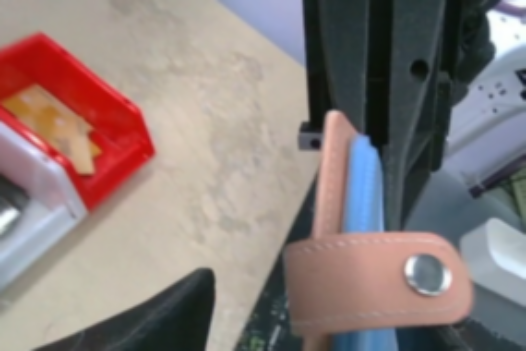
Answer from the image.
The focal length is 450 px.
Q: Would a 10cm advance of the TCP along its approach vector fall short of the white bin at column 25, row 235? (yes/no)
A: yes
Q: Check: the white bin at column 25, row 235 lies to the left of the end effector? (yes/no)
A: yes
